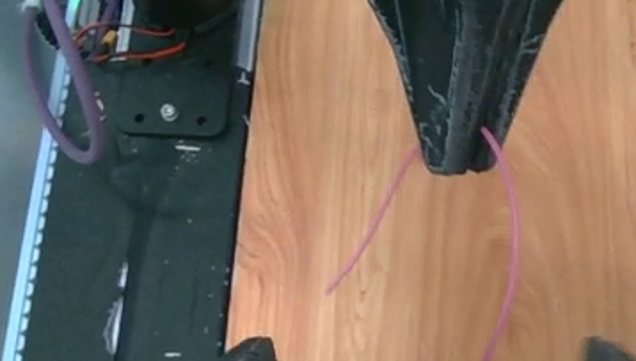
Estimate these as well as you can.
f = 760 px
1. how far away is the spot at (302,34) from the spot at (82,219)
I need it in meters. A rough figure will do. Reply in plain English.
It's about 0.19 m.
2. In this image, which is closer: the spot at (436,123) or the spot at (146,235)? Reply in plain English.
The nearer one is the spot at (436,123).
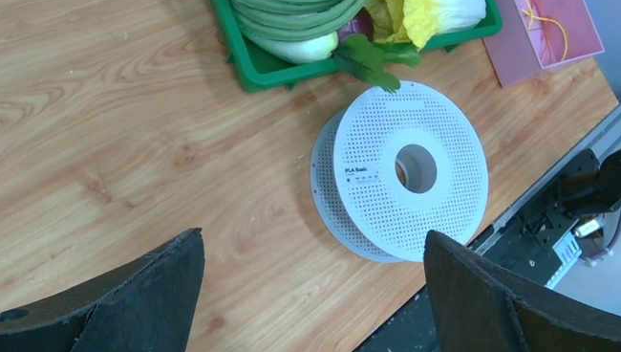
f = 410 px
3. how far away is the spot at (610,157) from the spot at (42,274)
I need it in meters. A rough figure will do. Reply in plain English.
It's about 0.65 m.
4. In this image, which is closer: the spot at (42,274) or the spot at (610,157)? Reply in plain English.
The nearer one is the spot at (42,274).
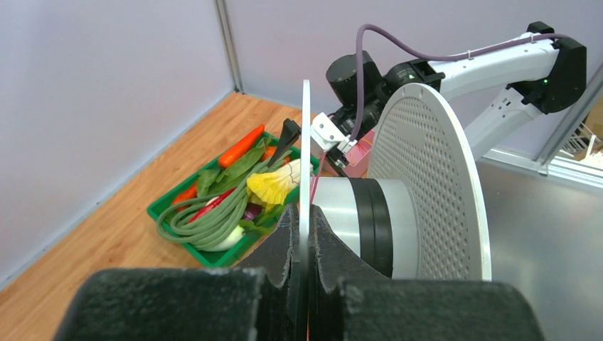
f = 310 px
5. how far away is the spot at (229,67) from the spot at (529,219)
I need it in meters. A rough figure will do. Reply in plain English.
It's about 1.03 m.
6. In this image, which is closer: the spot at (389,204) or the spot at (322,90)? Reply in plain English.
The nearer one is the spot at (389,204).
